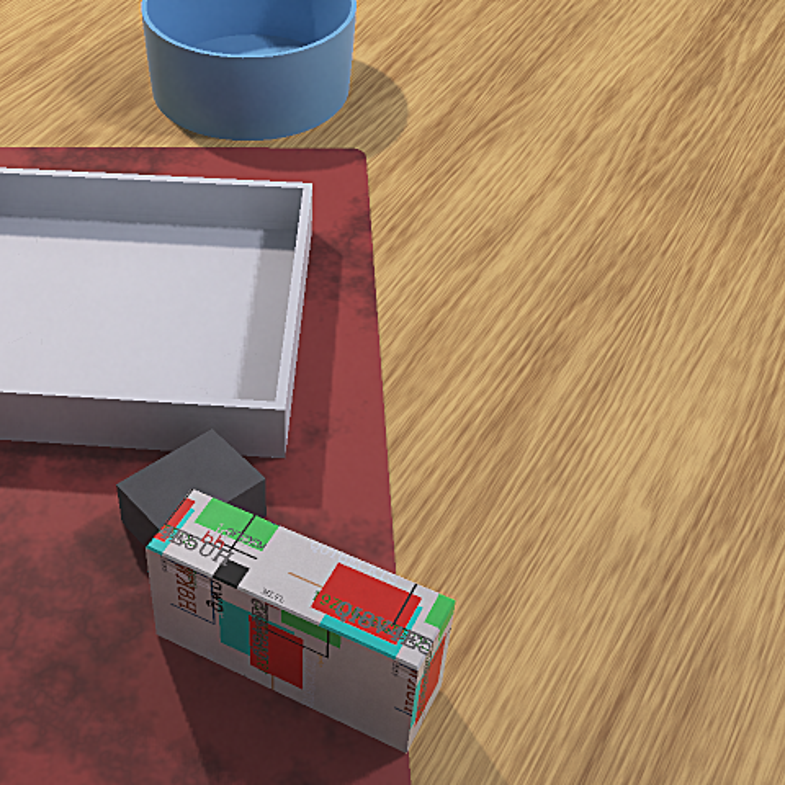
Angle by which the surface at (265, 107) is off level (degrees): 87 degrees
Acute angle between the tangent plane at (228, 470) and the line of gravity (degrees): 90 degrees
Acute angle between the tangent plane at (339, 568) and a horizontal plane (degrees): 0 degrees
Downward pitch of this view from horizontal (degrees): 45 degrees
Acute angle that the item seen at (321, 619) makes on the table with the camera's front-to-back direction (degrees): 69 degrees
